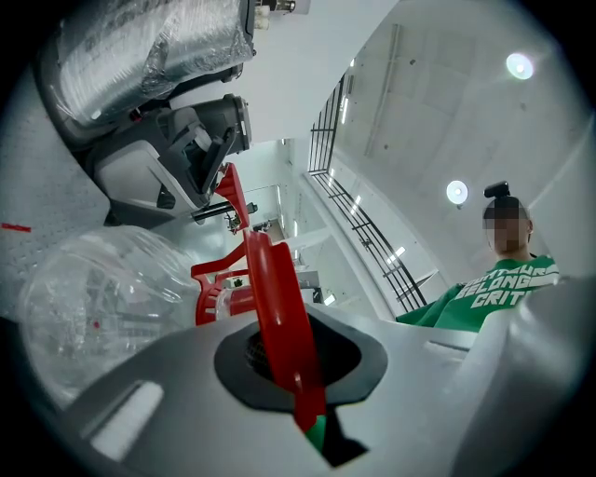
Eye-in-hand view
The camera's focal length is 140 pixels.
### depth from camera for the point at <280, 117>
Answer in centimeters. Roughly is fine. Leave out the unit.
168

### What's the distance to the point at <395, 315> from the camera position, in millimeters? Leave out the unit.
2068

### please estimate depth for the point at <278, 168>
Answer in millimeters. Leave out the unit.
5213

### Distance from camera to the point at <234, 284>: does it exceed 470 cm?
No.

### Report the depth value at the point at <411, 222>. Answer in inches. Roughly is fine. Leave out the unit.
147

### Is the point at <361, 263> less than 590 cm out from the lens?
Yes.

